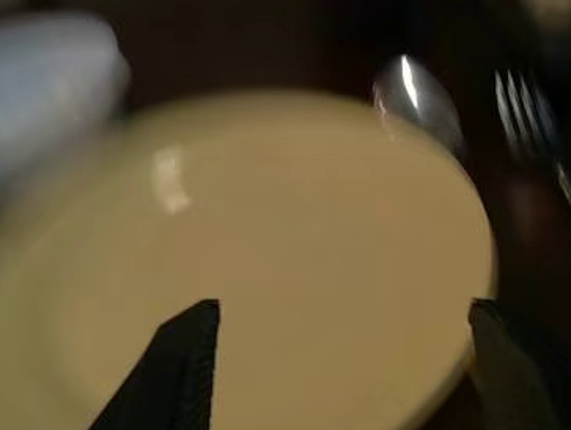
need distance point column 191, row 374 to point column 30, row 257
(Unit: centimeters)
21.1 centimetres
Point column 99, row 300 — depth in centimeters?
25.3 centimetres
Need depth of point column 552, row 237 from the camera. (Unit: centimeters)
22.6 centimetres
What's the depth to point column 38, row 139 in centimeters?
28.7 centimetres
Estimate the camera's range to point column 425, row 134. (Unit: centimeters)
27.9 centimetres
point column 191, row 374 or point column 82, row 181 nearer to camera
Point column 191, row 374
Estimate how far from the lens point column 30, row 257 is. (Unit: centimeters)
27.1 centimetres
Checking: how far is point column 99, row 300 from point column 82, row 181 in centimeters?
7.3 centimetres
